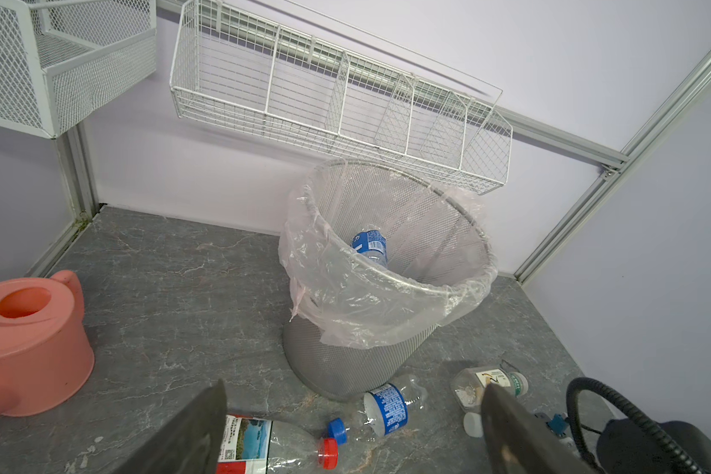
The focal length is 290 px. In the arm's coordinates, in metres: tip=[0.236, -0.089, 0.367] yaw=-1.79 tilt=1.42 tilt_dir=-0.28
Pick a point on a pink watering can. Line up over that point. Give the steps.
Pink watering can: at (15, 338)
Going straight down, the gripper lands: below the picture
Error right in the picture ≈ -0.257 m
Error up in the picture ≈ 0.135 m
Picture right, in the arm's axes = (cos(yaw), sin(yaw)) = (cos(-1.79), sin(-1.79)) = (-0.217, -0.976)
Picture up, in the arm's axes = (-sin(yaw), cos(yaw)) = (0.976, -0.217)
Move = error right * picture right + error up * picture up = -0.257 * (-0.217, -0.976) + 0.135 * (0.976, -0.217) = (0.188, 0.222) m
Goal = tip + move = (0.236, -0.089) + (0.188, 0.222) = (0.424, 0.133) m
Length of the move = sqrt(0.188^2 + 0.222^2) = 0.291 m
Lined up already (within 0.02 m)? 0.291 >= 0.02, so no
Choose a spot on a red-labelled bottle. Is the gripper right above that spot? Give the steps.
Red-labelled bottle: at (259, 458)
Going straight down, the gripper lands: below the picture
Error right in the picture ≈ 0.004 m
Error up in the picture ≈ 0.089 m
Picture right, in the arm's axes = (cos(yaw), sin(yaw)) = (cos(-1.79), sin(-1.79)) = (-0.217, -0.976)
Picture up, in the arm's axes = (-sin(yaw), cos(yaw)) = (0.976, -0.217)
Move = error right * picture right + error up * picture up = 0.004 * (-0.217, -0.976) + 0.089 * (0.976, -0.217) = (0.086, -0.023) m
Goal = tip + move = (0.236, -0.089) + (0.086, -0.023) = (0.322, -0.112) m
Length of the move = sqrt(0.086^2 + (-0.023)^2) = 0.089 m
Lined up (within 0.02 m)? 0.089 >= 0.02, so no
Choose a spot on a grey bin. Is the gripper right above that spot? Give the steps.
Grey bin: at (357, 365)
Going straight down, the gripper lands: below the picture
Error right in the picture ≈ 0.105 m
Error up in the picture ≈ 0.178 m
Picture right, in the arm's axes = (cos(yaw), sin(yaw)) = (cos(-1.79), sin(-1.79)) = (-0.217, -0.976)
Picture up, in the arm's axes = (-sin(yaw), cos(yaw)) = (0.976, -0.217)
Move = error right * picture right + error up * picture up = 0.105 * (-0.217, -0.976) + 0.178 * (0.976, -0.217) = (0.151, -0.141) m
Goal = tip + move = (0.236, -0.089) + (0.151, -0.141) = (0.387, -0.230) m
Length of the move = sqrt(0.151^2 + (-0.141)^2) = 0.207 m
Lined up (within 0.02 m)? 0.207 >= 0.02, so no
